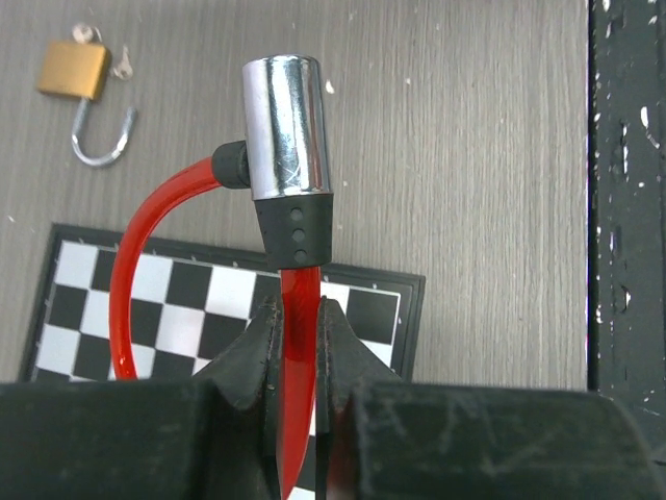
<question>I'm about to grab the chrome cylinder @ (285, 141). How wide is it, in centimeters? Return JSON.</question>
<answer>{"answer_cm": 2}</answer>
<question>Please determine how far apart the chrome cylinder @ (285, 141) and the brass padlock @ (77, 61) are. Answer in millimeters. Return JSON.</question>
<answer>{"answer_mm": 384}</answer>
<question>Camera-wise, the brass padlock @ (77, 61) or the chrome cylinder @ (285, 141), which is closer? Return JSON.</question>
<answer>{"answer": "chrome cylinder"}</answer>
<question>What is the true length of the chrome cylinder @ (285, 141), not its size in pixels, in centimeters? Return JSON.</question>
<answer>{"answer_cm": 4}</answer>
